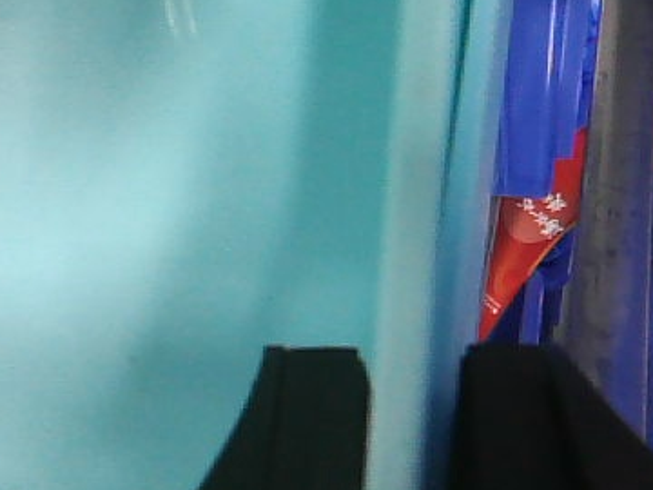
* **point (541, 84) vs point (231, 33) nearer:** point (231, 33)
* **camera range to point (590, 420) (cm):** 9
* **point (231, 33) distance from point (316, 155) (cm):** 4
